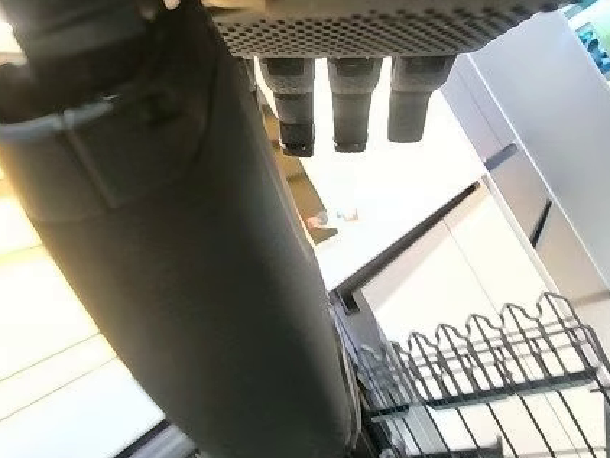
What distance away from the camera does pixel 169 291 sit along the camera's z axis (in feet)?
0.215

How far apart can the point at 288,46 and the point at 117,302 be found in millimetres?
62

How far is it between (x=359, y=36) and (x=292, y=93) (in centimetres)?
7.0

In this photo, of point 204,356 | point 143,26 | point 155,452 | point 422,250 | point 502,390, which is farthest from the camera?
point 422,250

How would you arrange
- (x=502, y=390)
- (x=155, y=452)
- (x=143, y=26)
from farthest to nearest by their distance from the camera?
(x=502, y=390) > (x=155, y=452) > (x=143, y=26)

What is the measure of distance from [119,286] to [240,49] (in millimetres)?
59

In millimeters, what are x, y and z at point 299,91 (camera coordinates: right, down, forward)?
(-2, -47, 148)

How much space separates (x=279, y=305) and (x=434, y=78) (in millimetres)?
85

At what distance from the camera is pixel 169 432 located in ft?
1.083

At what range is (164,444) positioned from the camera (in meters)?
0.323

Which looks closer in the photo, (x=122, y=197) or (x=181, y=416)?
(x=122, y=197)

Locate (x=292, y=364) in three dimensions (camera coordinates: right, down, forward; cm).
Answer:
(-0.2, 2.5, 8.1)

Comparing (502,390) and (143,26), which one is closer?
(143,26)

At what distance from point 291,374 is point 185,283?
29 mm

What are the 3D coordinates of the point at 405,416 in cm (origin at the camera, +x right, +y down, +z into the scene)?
(11.9, 22.3, 52.0)

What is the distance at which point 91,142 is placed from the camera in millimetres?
52

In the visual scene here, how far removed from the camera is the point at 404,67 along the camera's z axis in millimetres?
121

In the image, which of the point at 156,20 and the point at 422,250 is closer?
the point at 156,20

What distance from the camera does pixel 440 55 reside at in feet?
0.326

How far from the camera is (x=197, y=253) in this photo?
6.3 centimetres

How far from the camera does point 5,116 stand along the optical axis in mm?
53

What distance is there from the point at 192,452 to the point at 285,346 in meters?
0.318

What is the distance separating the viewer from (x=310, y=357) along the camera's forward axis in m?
0.083
